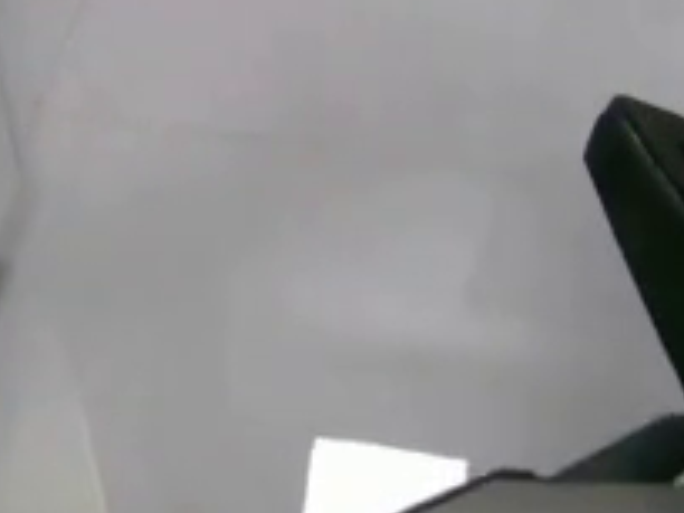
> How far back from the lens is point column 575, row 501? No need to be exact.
About 68 cm.
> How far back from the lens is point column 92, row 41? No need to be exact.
About 121 cm.
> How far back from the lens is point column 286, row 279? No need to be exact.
About 104 cm.
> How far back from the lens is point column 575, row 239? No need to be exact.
About 110 cm.
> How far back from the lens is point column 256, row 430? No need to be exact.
About 95 cm.
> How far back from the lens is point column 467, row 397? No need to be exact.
About 99 cm.
